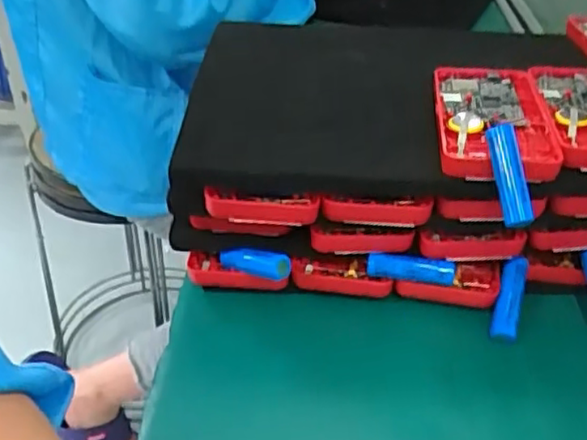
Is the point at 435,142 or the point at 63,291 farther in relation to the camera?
the point at 63,291

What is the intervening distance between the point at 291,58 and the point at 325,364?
0.797 ft

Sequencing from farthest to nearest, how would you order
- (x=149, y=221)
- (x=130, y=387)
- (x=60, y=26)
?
(x=130, y=387)
(x=149, y=221)
(x=60, y=26)

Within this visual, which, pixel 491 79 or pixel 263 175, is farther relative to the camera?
pixel 491 79

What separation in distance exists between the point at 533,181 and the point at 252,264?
6.38 inches

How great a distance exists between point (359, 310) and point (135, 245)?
1003mm

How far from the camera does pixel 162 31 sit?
0.694m

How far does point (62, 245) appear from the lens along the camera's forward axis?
133.3cm

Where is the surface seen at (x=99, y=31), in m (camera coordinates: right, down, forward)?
(-0.222, -0.217, 0.751)

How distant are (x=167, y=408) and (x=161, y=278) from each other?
0.618 m

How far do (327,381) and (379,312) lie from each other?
5.2 cm

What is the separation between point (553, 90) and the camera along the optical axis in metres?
0.402

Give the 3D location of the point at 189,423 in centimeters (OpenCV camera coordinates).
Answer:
(-6.0, 11.9, 38.8)

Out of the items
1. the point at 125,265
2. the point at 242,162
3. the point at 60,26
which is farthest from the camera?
the point at 125,265

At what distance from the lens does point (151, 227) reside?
893 mm

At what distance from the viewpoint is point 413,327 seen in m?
0.386

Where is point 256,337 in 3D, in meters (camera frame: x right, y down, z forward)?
(-0.023, 0.072, 0.400)

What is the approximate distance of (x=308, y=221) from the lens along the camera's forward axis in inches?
13.59

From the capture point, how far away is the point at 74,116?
821mm

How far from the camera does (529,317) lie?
396 millimetres

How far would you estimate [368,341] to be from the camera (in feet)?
1.284

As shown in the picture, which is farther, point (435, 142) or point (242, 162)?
point (435, 142)

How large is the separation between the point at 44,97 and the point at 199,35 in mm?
273
